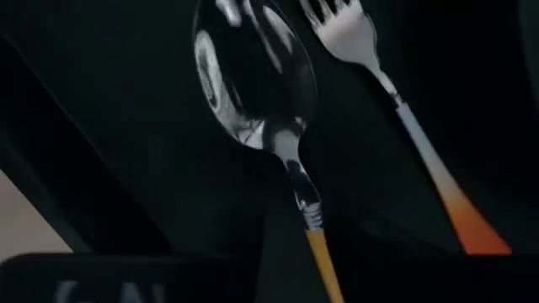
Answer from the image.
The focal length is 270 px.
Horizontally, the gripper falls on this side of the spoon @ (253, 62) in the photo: right
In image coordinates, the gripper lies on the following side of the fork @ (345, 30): left.
